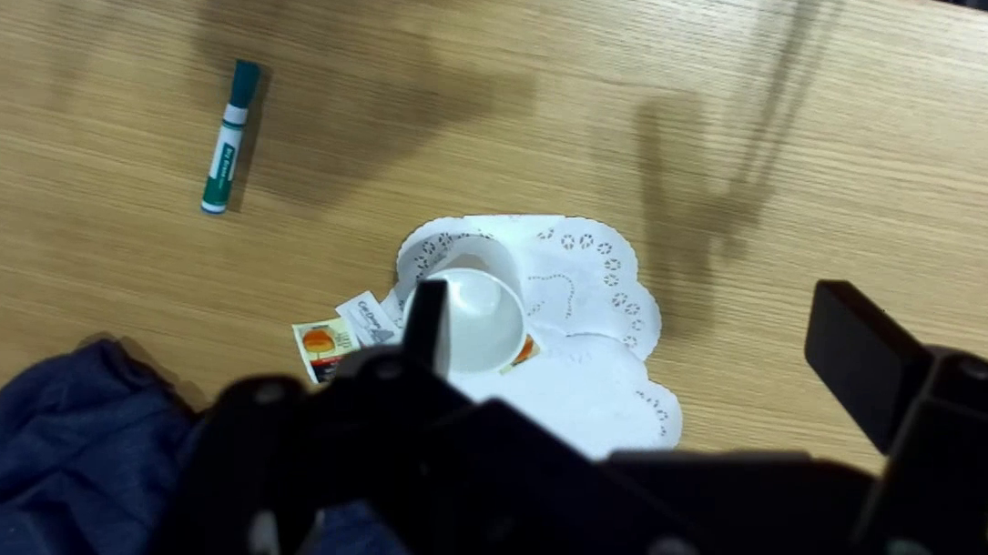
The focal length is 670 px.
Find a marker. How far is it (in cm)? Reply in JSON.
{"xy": [247, 71], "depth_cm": 52.5}
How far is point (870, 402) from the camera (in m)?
0.134
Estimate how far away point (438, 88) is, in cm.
53.6
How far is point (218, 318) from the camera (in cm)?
63.3
